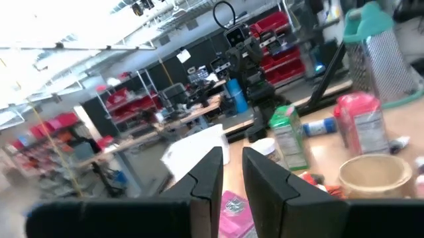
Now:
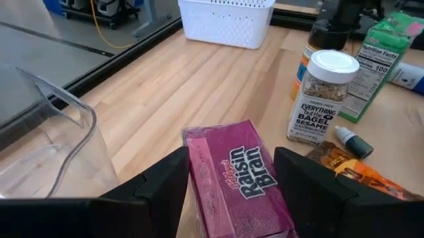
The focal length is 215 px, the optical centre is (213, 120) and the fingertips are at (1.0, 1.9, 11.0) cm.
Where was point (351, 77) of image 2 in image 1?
[275, 147]
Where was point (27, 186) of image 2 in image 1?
out of view
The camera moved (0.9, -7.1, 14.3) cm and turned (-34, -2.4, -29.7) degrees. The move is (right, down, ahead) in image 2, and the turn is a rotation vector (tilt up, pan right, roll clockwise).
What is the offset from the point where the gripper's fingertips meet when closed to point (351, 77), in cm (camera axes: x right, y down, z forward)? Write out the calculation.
Match in image 1: (275, 147)
Lens distortion: small
With the camera's turn undone = (275, 147) rotated by (34, 2.4, 29.7) degrees = (300, 51)
Shift in x = 300 - 351 = -51 px
Pixels from centre = 300 - 213 = 87 px
Depth = (focal length * move right - pixels from centre * move ahead) / shift = (215 * 0.9 - 87 * 14.3) / (-51) = (193.5 - 1244.1) / (-51) = -1050.6 / (-51) = 20.6 cm
Right of the camera = (x - centre x) * depth / focal length = (351 - 213) * 20.6 / 215 = 13.2 cm
Down from the camera = (y - centre y) * depth / focal length = (77 - 120) * 20.6 / 215 = -4.1 cm
Offset = (right, down, depth) - fingertips = (13.2, -4.1, 20.6) - (1.0, 1.9, 11.0) = (12.2, -6.0, 9.6) cm
Between the fingers? no
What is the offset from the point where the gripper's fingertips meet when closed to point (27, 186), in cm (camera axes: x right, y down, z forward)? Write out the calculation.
Match in image 1: out of view, so can't triangulate
Depth by eye: about 23.3 cm
Right of the camera: about -20.5 cm
Down from the camera: about 7.2 cm
Offset = (right, down, depth) - fingertips = (-20.5, 7.2, 23.3) - (1.0, 1.9, 11.0) = (-21.5, 5.3, 12.3) cm
Between the fingers? no
